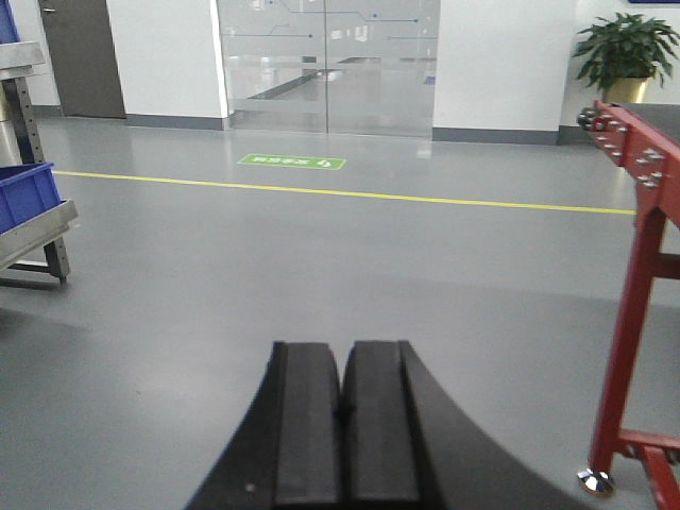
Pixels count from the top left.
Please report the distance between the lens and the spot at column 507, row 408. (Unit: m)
That's 1.43 metres.

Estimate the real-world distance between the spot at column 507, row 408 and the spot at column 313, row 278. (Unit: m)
Around 0.93 metres, point to point.

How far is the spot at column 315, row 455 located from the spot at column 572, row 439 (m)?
Close to 1.46 metres.

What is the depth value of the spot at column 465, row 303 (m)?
I'd say 1.92 metres.

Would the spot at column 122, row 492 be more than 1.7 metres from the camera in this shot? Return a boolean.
False

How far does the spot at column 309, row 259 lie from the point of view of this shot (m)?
Maybe 2.28 metres.

